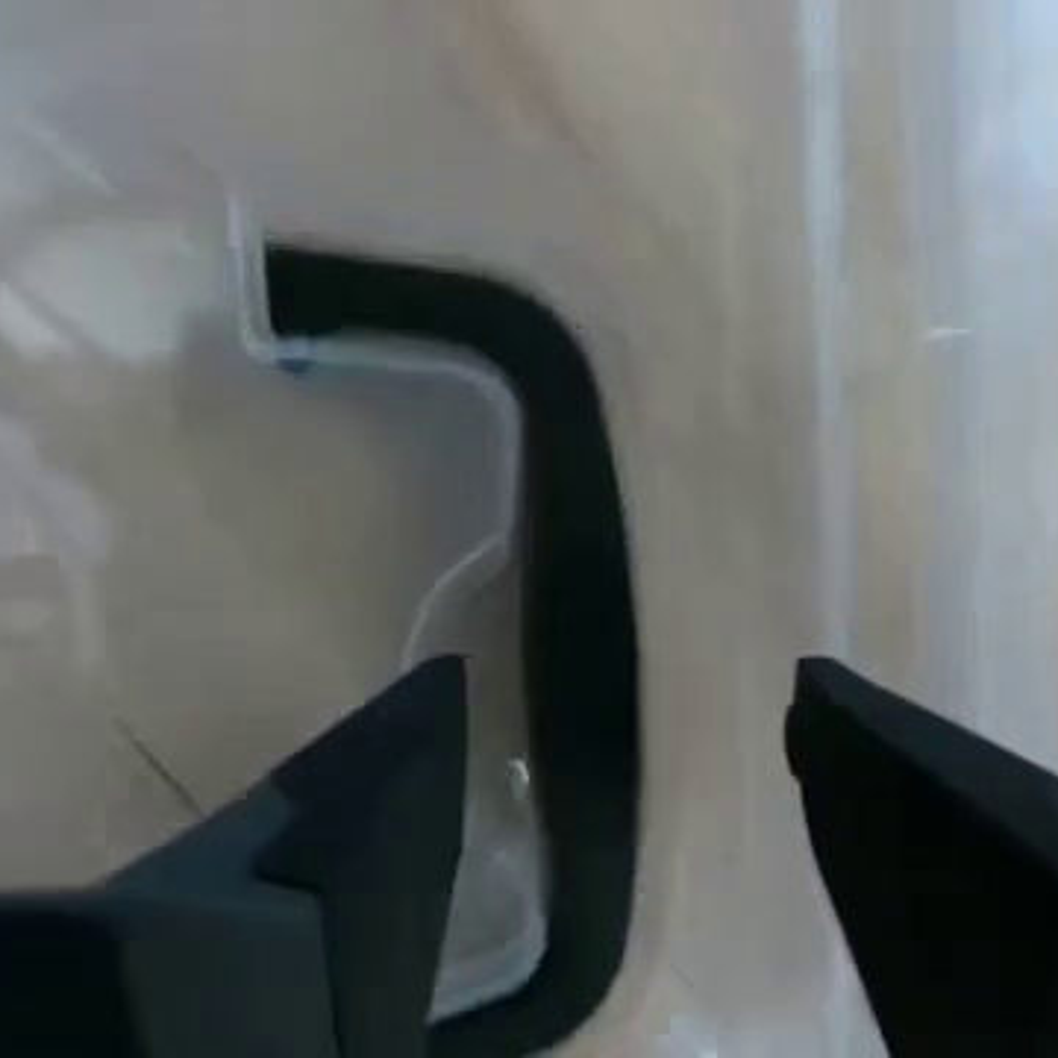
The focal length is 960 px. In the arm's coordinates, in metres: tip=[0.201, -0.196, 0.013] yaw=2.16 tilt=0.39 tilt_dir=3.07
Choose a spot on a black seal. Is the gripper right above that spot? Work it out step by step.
Black seal: pixel (574, 592)
Going straight down, the gripper lands at: (583, 660)
Offset right in the image ≈ -0.002 m
Offset up in the image ≈ 0.010 m
Image right, in the arm's axes = (cos(yaw), sin(yaw)) = (cos(2.16), sin(2.16)) = (-0.556, 0.831)
Image up, in the arm's axes = (-sin(yaw), cos(yaw)) = (-0.831, -0.556)
Move = offset right × image right + offset up × image up = -0.002 × (-0.556, 0.831) + 0.010 × (-0.831, -0.556) = (-0.007, -0.007) m
Goal = tip + move = (0.201, -0.196) + (-0.007, -0.007) = (0.194, -0.203) m
Distance to move = √((-0.007)² + (-0.007)²) = 0.010 m
Lined up (within 0.02 m)? 0.010 < 0.02, so yes
